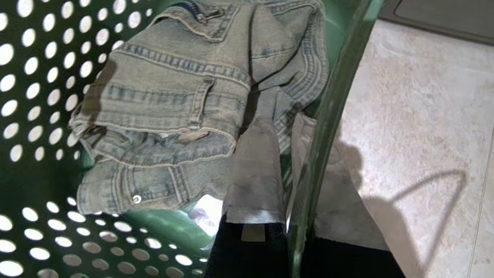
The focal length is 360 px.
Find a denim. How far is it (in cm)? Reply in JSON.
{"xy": [222, 65], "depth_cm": 29.1}
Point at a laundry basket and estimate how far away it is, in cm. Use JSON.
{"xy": [16, 7], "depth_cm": 21.0}
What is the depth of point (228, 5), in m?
0.33
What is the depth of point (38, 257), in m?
0.23
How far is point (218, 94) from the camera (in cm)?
28.5
